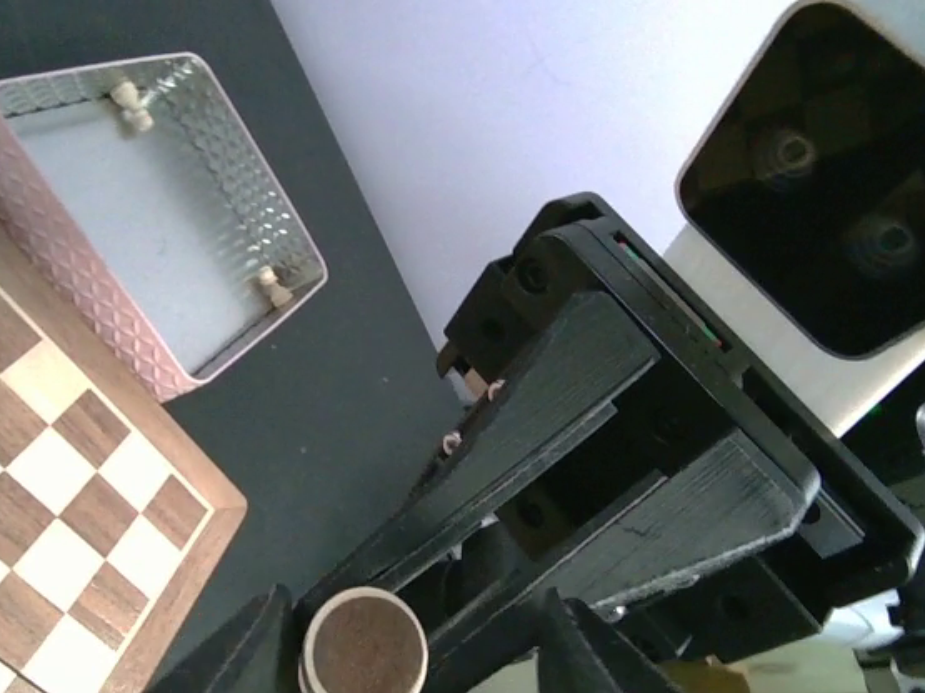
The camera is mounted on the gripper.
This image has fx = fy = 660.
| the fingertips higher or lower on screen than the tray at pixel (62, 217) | Lower. |
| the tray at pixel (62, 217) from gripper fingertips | 30.0 cm. |
